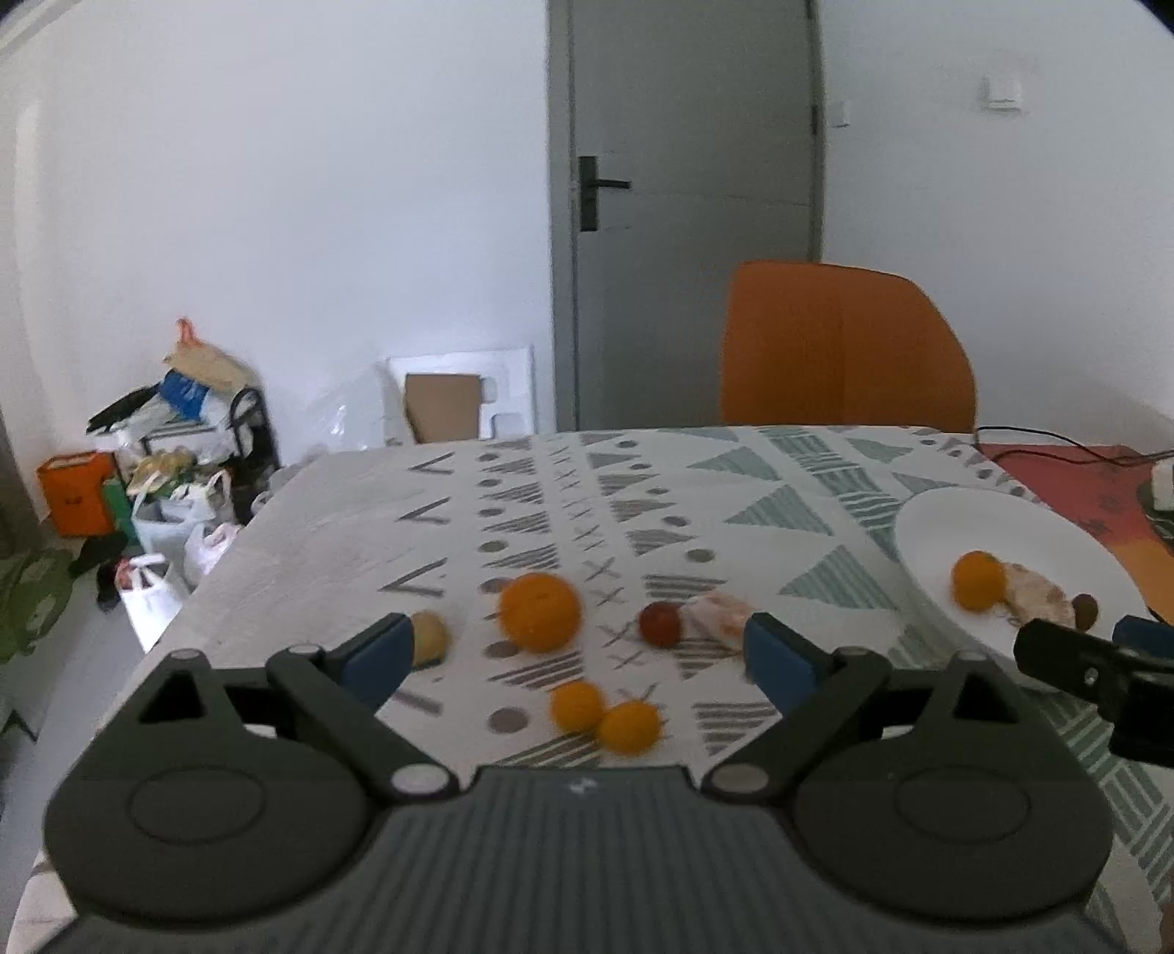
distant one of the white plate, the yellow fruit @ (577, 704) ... white plate
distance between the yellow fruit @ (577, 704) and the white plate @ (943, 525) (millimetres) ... 281
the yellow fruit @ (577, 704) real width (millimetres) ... 24
